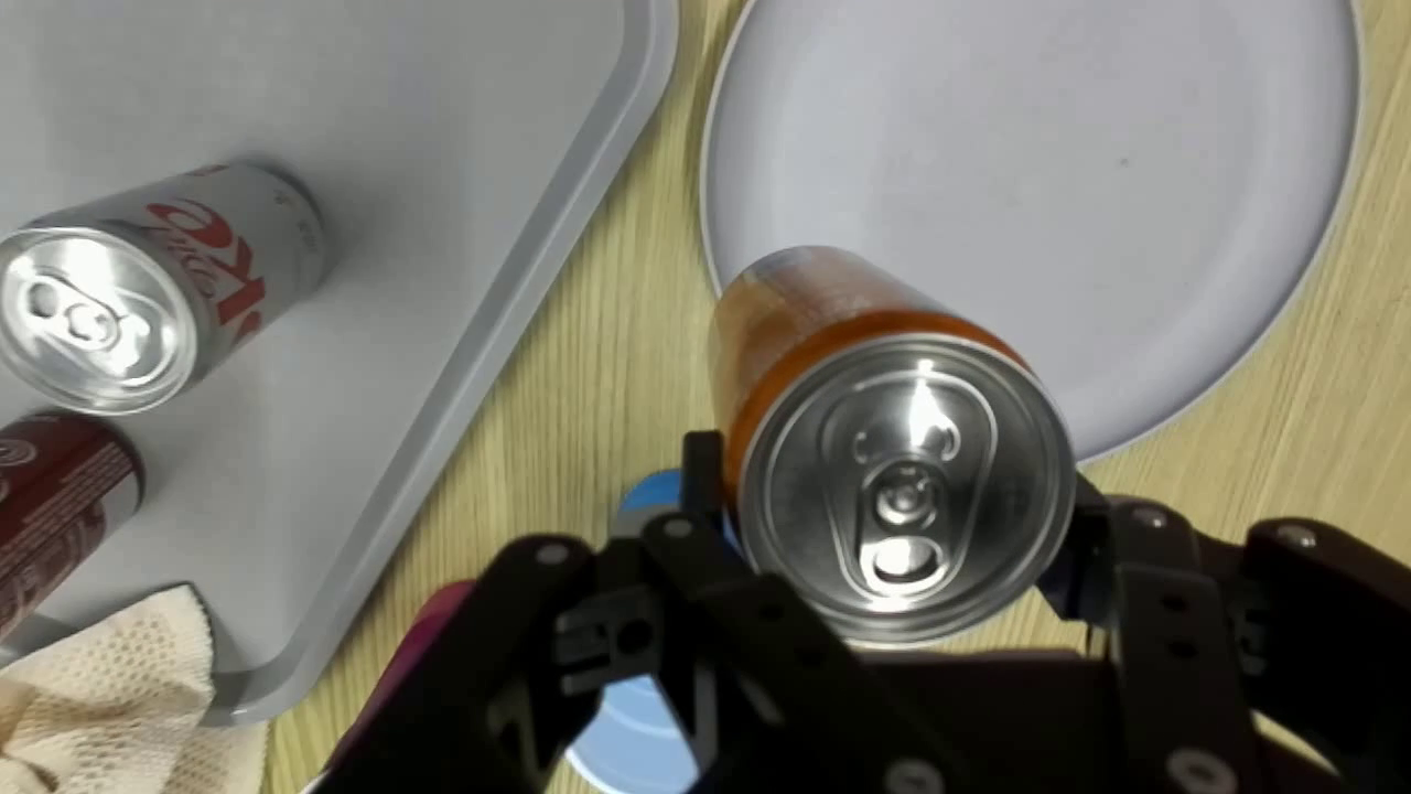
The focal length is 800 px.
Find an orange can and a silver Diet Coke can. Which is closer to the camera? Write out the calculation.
Orange can: pixel (904, 472), depth ≈ 13.7 cm
Silver Diet Coke can: pixel (149, 277), depth ≈ 21.2 cm
Comparison: 13.7 < 21.2
Answer: orange can
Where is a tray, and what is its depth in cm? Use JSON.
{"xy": [453, 114], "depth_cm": 30.0}
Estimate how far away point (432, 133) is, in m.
0.302
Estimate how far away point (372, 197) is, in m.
0.309
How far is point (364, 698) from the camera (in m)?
0.405
